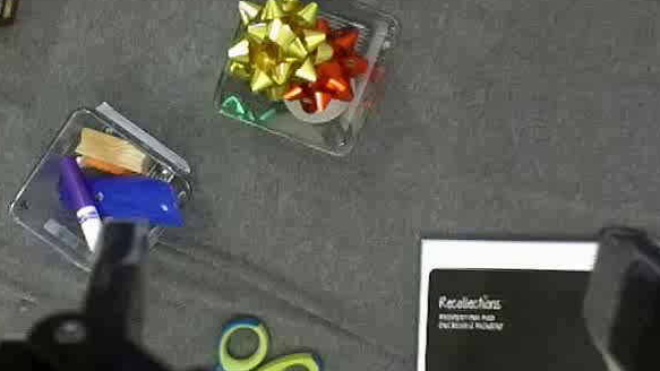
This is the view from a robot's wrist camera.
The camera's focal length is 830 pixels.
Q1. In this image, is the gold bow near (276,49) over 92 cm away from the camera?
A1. No.

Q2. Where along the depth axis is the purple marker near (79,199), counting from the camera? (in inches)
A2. 23.3 in.

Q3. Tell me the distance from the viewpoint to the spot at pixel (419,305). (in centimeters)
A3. 67.6 cm.

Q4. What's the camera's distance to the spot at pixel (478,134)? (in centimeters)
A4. 64.3 cm.

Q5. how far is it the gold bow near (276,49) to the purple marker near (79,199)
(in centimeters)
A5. 18.5 cm.

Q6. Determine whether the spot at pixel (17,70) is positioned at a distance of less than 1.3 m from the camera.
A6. Yes.

